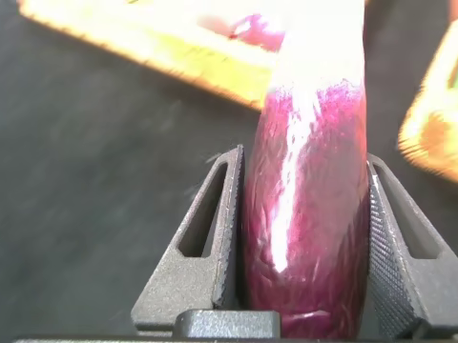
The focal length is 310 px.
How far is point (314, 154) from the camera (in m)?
0.098
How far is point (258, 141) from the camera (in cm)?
11.0
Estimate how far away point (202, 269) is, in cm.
8.0
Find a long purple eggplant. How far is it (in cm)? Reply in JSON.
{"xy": [306, 198], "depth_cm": 9.3}
